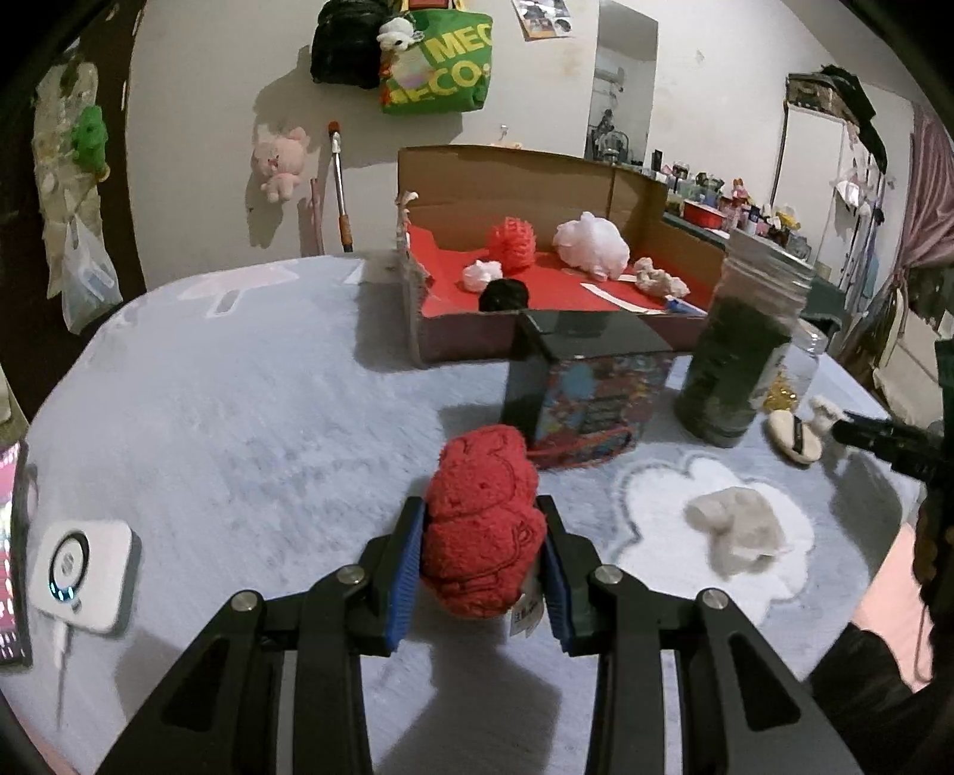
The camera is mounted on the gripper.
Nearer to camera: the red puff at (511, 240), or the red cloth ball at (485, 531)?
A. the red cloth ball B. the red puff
A
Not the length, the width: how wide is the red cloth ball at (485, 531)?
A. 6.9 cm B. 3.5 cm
B
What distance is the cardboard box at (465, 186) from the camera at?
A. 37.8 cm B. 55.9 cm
A
